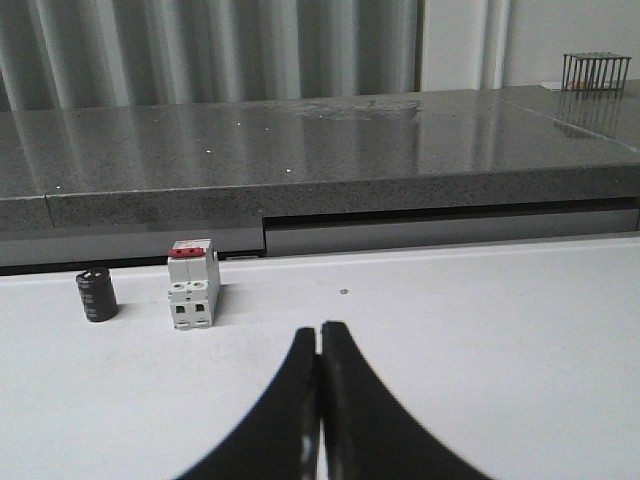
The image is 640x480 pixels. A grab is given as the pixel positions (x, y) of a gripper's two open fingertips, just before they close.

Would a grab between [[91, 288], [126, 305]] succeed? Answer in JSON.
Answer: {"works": true}

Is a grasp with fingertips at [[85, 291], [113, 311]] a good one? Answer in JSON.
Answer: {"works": true}

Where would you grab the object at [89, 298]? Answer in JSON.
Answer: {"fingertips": [[71, 308], [127, 293]]}

